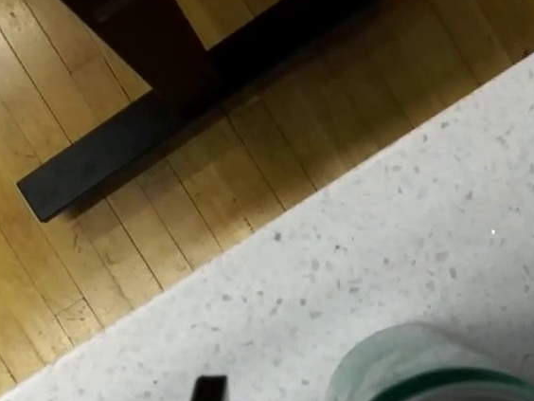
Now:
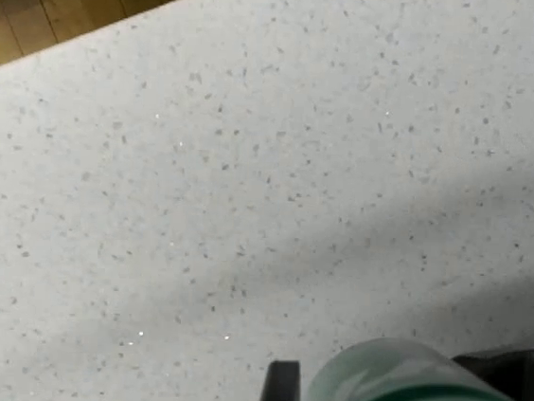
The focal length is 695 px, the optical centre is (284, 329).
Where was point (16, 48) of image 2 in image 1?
[164, 231]
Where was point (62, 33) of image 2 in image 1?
[205, 206]
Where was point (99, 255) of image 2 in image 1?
out of view
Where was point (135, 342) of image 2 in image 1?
out of view
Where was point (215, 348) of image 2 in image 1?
out of view
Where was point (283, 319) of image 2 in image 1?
out of view
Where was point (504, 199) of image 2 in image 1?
out of view
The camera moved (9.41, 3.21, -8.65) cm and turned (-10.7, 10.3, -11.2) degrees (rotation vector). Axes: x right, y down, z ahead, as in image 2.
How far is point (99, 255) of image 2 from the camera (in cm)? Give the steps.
In image 1: out of view, so can't triangulate
Estimated depth: about 32.5 cm
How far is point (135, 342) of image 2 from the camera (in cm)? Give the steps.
In image 1: out of view, so can't triangulate
Estimated depth: about 33.6 cm
